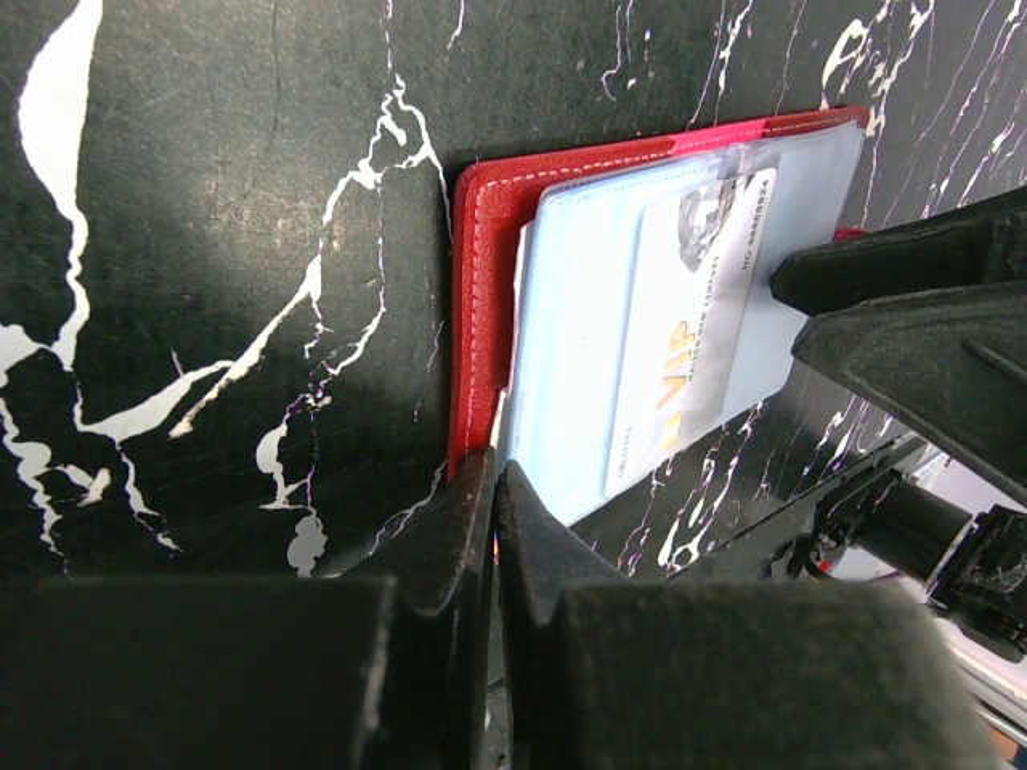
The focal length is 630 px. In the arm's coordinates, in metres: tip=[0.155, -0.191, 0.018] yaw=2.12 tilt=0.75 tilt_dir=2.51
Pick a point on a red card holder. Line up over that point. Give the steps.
Red card holder: pixel (498, 191)
Going straight down, the gripper lands at: (479, 457)
Gap right in the picture ≈ 0.001 m
Gap up in the picture ≈ 0.066 m
Picture right, in the arm's axes = (cos(yaw), sin(yaw)) = (cos(2.12), sin(2.12)) = (-0.522, 0.853)
Picture up, in the arm's axes = (-sin(yaw), cos(yaw)) = (-0.853, -0.522)
Move = gap right * picture right + gap up * picture up = 0.001 * (-0.522, 0.853) + 0.066 * (-0.853, -0.522) = (-0.057, -0.034) m
Goal = tip + move = (0.155, -0.191) + (-0.057, -0.034) = (0.098, -0.225) m
Length of the move = sqrt((-0.057)^2 + (-0.034)^2) = 0.066 m
Lined up already (within 0.02 m)? 0.066 >= 0.02, so no
